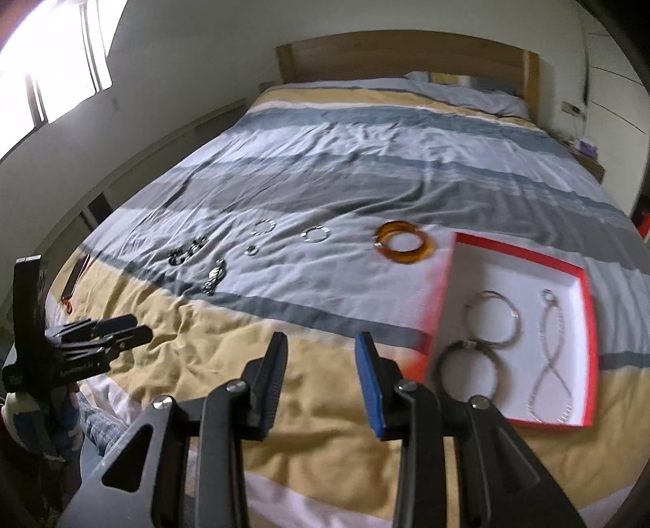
1. Work out how far pixel (311, 302) is from the camera's viewpoint.
(A) 28.3 centimetres
(B) 51.3 centimetres
A
2. Work out how far pixel (139, 383) is from the camera's viewpoint.
(A) 22.7 centimetres
(B) 43.4 centimetres
(C) 6.2 centimetres
(D) 11.9 centimetres
A
3. Work out how far pixel (149, 229) is from the camera's viewpoint.
(A) 102.3 centimetres
(B) 219.5 centimetres
(C) 470.7 centimetres
(D) 47.7 centimetres
D
4. Work out how far pixel (528, 306) is from the camera's viewpoint.
(A) 10.1 centimetres
(B) 22.2 centimetres
B
5. Work out how far pixel (162, 157) is from the camera's viewpoint.
(A) 124.1 centimetres
(B) 223.8 centimetres
A
